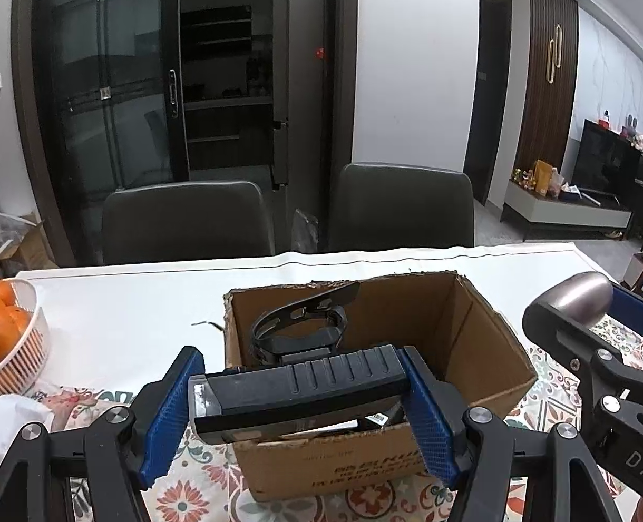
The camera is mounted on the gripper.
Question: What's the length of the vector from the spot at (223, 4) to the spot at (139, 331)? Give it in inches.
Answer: 128.2 inches

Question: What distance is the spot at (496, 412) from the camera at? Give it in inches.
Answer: 8.1 inches

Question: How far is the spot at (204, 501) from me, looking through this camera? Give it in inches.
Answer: 9.2 inches

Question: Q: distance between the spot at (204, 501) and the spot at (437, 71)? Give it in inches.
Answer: 61.3 inches

